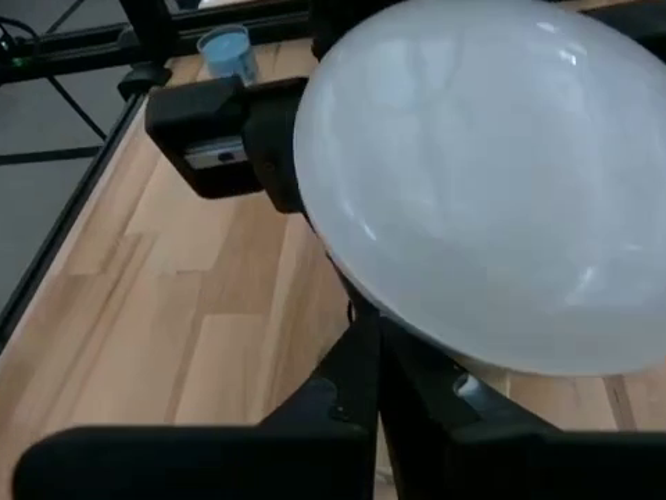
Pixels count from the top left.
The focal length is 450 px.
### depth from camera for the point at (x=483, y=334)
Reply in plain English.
Its depth is about 0.085 meters.

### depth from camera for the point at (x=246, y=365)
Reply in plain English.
Its depth is about 0.254 meters.

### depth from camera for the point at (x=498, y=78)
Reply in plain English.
Its depth is about 0.100 meters.

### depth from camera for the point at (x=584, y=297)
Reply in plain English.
Its depth is about 0.085 meters.

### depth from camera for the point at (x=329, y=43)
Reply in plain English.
Its depth is about 0.150 meters.

